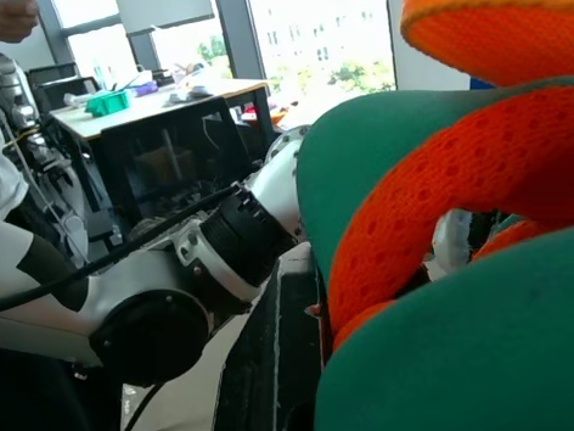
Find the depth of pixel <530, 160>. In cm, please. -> About 6.0 cm
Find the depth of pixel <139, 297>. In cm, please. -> About 28.8 cm
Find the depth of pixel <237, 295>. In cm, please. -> About 31.0 cm
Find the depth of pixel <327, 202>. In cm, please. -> About 7.0 cm
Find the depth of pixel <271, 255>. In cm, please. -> About 30.5 cm
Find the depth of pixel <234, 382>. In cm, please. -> About 6.5 cm
